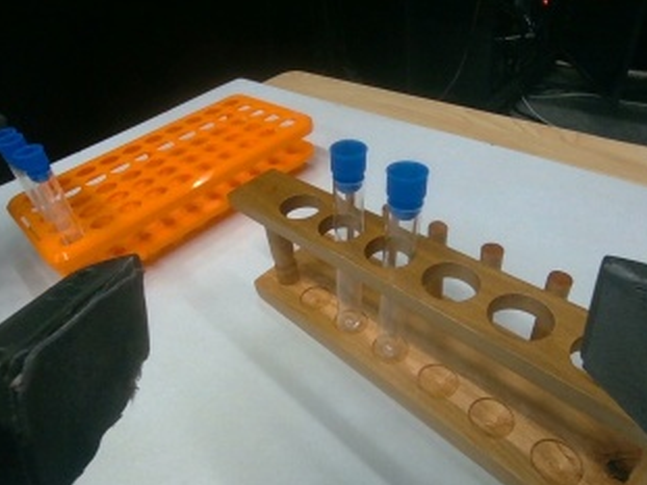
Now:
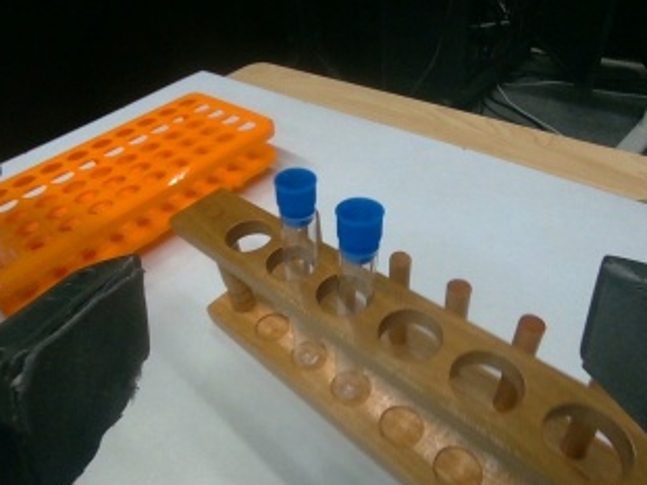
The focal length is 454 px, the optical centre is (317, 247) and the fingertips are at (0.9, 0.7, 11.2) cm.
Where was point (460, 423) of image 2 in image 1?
[497, 349]
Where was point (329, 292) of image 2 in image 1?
[376, 250]
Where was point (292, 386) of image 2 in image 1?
[335, 349]
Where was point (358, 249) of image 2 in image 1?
[405, 204]
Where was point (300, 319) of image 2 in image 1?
[349, 274]
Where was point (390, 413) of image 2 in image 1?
[427, 370]
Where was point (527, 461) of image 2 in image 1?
[556, 376]
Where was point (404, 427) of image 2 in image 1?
[440, 383]
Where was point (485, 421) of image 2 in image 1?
[518, 347]
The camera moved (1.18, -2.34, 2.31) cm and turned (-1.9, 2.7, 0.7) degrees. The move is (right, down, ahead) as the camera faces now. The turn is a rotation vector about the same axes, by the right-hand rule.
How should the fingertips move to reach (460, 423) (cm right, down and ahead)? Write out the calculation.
Match in image 1: (497, 349)
Lens distortion: small
Corrected for the turn = (497, 349) rotated by (1.9, -2.7, -0.7) degrees = (473, 330)
Parallax in y = 330 - 423 = -93 px
Pixels from centre = 330 - 247 = 83 px
Depth = (focal length × move down - pixels from centre × move ahead) / parallax = (454 × (-2.34) - 83 × 2.31) / (-93) = (-1062.36 - 191.73) / (-93) = -1254.09 / (-93) = 13.5 cm
Right of the camera = (x - centre x) × depth / focal length = (460 - 317) × 13.5 / 454 = 4.3 cm
Down from the camera = (y - centre y) × depth / focal length = (423 - 247) × 13.5 / 454 = 5.2 cm
From the fingertips = (right, down, depth) - fingertips = (4.3, 5.2, 13.5) - (0.9, 0.7, 11.2) = (3.4, 4.5, 2.3) cm
Between the fingers? no
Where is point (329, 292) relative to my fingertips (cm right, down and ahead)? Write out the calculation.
Match in image 1: (376, 250)
Lens distortion: small
Corrected for the turn = (376, 250) rotated by (1.9, -2.7, -0.7) degrees = (354, 234)
Parallax in y = 234 - 292 = -58 px
Pixels from centre = 234 - 247 = -13 px
Depth = (focal length × move down - pixels from centre × move ahead) / parallax = (454 × (-2.34) - (-13) × 2.31) / (-58) = (-1062.36 - (-30.03)) / (-58) = -1032.33 / (-58) = 17.8 cm
Right of the camera = (x - centre x) × depth / focal length = (329 - 317) × 17.8 / 454 = 0.5 cm
Down from the camera = (y - centre y) × depth / focal length = (292 - 247) × 17.8 / 454 = 1.8 cm
From the fingertips = (right, down, depth) - fingertips = (0.5, 1.8, 17.8) - (0.9, 0.7, 11.2) = (-0.4, 1.1, 6.6) cm
Between the fingers? no
